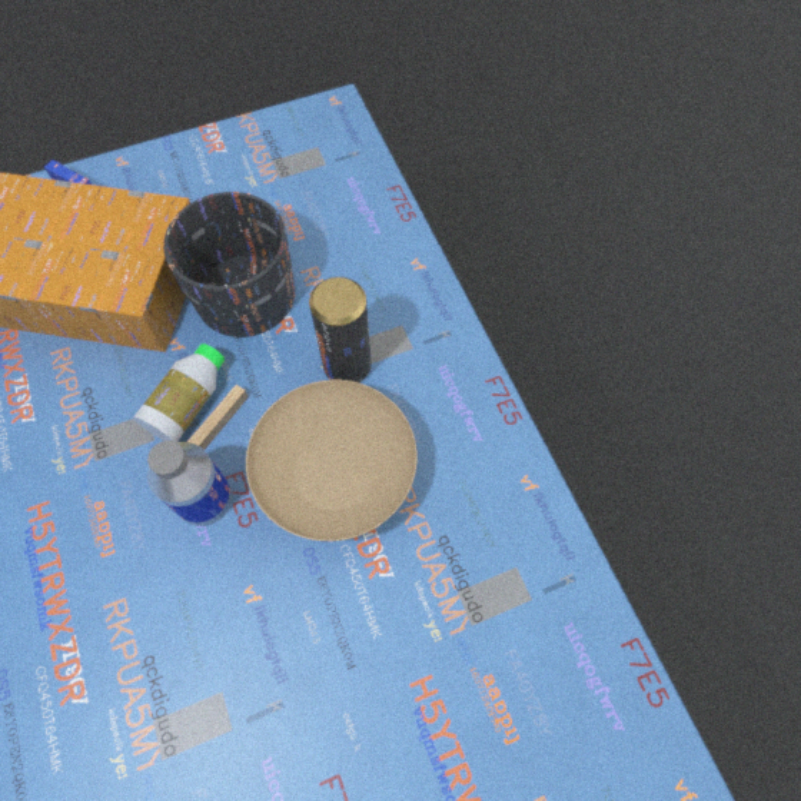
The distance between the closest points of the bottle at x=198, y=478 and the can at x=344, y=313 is 15.0 centimeters.
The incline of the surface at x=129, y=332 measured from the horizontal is 90 degrees.
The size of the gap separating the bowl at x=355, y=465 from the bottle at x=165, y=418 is 7.6 centimeters.
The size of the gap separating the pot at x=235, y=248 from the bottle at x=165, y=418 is 3.1 centimeters.
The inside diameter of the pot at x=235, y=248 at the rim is 11.6 centimeters.
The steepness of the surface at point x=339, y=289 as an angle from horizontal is 0 degrees.
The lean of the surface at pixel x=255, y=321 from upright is 3 degrees.
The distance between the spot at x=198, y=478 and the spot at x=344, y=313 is 19.4 centimeters.
